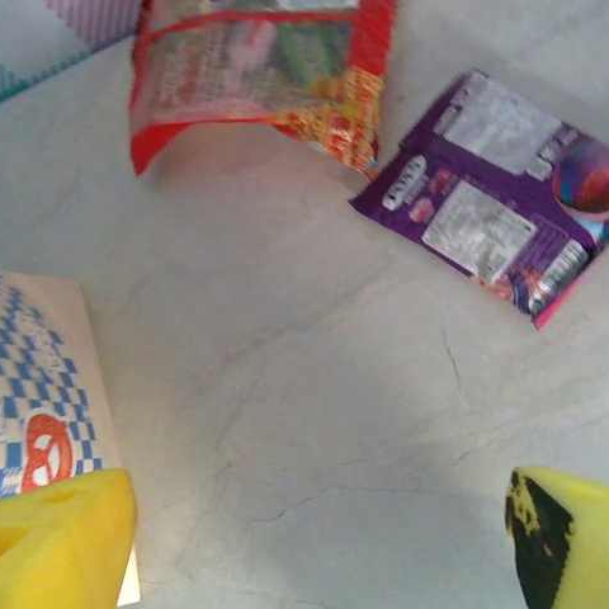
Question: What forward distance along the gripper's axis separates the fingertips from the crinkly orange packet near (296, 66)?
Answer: The crinkly orange packet near (296, 66): 33.1 centimeters.

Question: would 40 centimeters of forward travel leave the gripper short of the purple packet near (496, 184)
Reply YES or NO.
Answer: NO.

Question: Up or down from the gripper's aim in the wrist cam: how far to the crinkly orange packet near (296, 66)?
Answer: Estimate: 6.9 centimeters up.

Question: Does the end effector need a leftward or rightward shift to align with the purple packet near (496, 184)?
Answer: Right, judging by the image.

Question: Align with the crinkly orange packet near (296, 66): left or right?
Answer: Left, no doubt.

